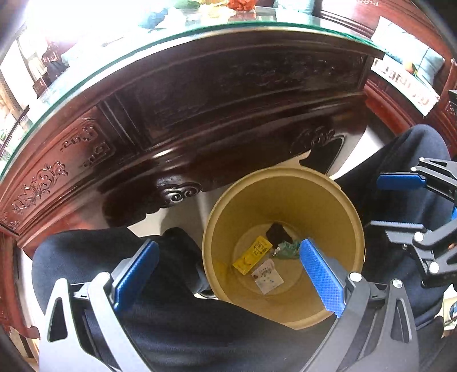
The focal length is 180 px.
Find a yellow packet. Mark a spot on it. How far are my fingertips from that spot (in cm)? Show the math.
Where the fingertips would meet: pixel (229, 237), depth ≈ 13.1 cm
Yellow packet: pixel (260, 245), depth ≈ 45.9 cm
Forward = object depth - fingertip depth = 45.9 - 13.1 = 32.8 cm
Right of the fingertips ≈ 8.6 cm
Down from the fingertips ≈ 11.4 cm
Distance = sqrt(forward^2 + right^2 + down^2) = sqrt(32.8^2 + 8.6^2 + 11.4^2) = 35.8 cm
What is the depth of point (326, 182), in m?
0.297
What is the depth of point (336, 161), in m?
0.448
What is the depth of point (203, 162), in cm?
26.8
